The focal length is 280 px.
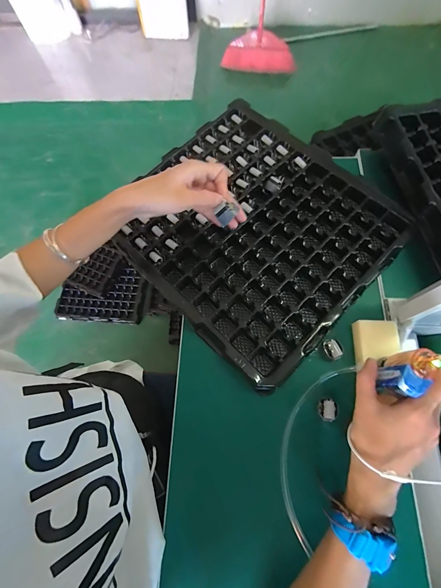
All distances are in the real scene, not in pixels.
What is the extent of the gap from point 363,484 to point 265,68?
2.246m

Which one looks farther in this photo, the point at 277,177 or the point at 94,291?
the point at 94,291

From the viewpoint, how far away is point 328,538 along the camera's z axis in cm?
27.7

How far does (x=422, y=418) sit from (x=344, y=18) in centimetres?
283.7

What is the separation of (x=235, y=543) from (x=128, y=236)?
44.7cm

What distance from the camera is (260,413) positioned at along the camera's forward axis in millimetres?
410

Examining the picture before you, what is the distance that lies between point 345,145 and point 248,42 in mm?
1592

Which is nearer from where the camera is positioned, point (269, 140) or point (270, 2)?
point (269, 140)

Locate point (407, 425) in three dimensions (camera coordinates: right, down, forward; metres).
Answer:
(0.186, 0.130, 0.275)

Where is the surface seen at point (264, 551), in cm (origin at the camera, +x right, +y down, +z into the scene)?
(5.2, 30.2, 32.5)

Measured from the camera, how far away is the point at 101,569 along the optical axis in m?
0.215

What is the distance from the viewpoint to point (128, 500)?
0.906 feet

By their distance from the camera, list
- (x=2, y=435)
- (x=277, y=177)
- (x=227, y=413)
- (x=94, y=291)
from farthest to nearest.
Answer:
(x=94, y=291) > (x=277, y=177) > (x=227, y=413) > (x=2, y=435)

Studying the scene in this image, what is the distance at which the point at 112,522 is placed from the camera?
249 millimetres

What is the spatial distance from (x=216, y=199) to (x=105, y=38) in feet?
8.538

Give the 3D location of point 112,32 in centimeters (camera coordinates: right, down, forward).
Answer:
(-79.2, -191.8, 203.1)

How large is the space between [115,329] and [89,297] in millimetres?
194

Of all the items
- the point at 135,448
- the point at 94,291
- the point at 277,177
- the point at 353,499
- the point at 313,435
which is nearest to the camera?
the point at 353,499

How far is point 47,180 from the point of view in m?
1.498

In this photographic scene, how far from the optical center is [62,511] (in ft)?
0.714

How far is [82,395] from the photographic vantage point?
0.278 m

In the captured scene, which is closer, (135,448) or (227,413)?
(135,448)

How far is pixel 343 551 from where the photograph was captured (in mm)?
256
